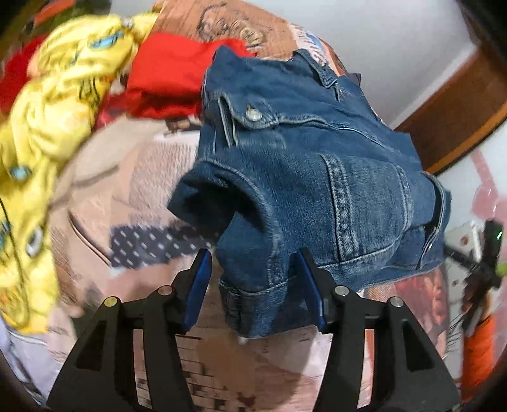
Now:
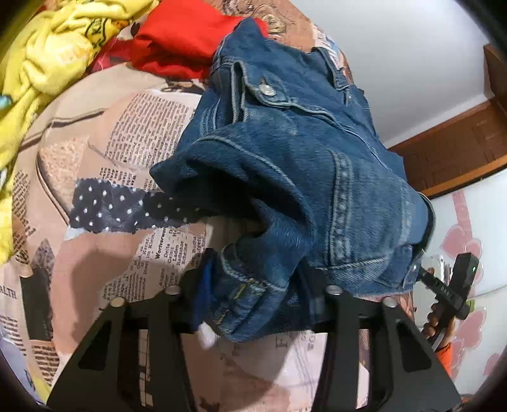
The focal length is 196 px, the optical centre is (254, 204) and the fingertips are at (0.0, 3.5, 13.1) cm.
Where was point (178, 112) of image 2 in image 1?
[183, 153]
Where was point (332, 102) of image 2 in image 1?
[322, 103]
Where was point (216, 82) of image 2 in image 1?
[209, 117]
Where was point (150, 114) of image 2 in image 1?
[159, 160]
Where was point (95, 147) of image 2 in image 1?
[119, 198]
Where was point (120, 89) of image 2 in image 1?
[127, 141]
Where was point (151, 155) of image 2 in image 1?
[169, 196]
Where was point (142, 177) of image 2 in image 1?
[166, 216]
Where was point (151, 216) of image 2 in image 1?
[180, 246]
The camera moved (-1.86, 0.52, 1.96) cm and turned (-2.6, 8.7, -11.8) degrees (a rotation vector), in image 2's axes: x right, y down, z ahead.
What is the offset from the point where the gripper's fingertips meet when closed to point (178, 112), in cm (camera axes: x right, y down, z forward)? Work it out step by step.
Same point in image 1: (183, 153)
Lens distortion: too large to triangulate
Estimated depth ≈ 15.5 cm
Right of the camera ≈ -6.9 cm
Down from the camera ≈ -8.3 cm
From the fingertips = (right, down, depth) - fingertips = (-6.9, -8.3, 15.5) - (0.0, 3.5, 13.1) = (-6.9, -11.8, 2.4) cm
Between the fingers? no
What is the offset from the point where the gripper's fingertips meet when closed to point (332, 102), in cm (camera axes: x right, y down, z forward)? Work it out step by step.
Same point in image 1: (322, 103)
Lens distortion: large, but it has little effect on this depth
Without the rotation = (322, 103) rotated by (2.6, -8.7, 11.8) degrees = (311, 109)
Parallax in x = 311 - 332 = -21 px
Pixels from centre = 311 - 254 = 57 px
Depth = (focal length × move right - pixels from centre × move ahead) / parallax = (196 × (-1.86) - 57 × 1.96) / (-21) = (-364.56 - 111.72) / (-21) = -476.28 / (-21) = 22.7 cm
Right of the camera ≈ 10.8 cm
Down from the camera ≈ -14.1 cm
From the fingertips = (right, down, depth) - fingertips = (10.8, -14.1, 22.7) - (0.0, 3.5, 13.1) = (10.8, -17.6, 9.6) cm
Between the fingers? no
